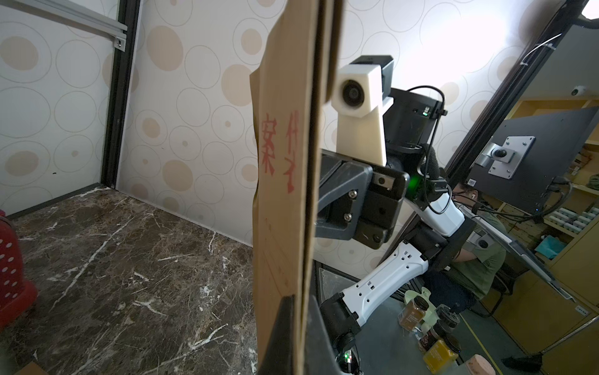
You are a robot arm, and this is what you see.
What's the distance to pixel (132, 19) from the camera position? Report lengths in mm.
567 millimeters
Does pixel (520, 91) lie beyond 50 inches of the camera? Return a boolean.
false
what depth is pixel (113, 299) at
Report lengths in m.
0.41 meters
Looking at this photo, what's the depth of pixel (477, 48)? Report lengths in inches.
22 inches
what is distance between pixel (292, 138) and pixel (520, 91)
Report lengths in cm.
80 centimeters
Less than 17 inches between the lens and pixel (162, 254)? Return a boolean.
false
